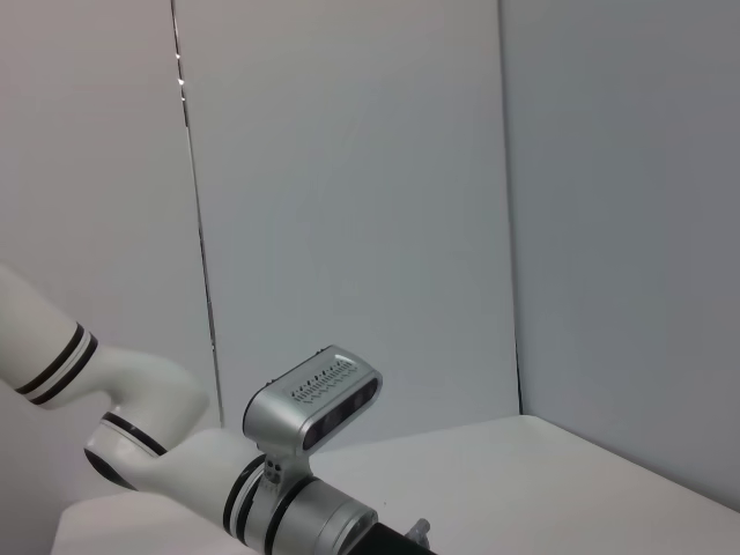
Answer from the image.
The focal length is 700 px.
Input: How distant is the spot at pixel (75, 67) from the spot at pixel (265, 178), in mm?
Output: 223
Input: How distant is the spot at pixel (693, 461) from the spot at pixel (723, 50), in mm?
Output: 384
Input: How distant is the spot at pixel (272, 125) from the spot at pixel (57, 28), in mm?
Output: 236
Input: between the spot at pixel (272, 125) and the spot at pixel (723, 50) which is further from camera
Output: spot at pixel (272, 125)
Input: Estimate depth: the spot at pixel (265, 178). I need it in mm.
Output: 808
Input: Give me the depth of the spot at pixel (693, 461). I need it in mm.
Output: 690
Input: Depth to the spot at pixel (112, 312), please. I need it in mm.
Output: 771
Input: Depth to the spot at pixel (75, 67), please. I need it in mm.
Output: 731
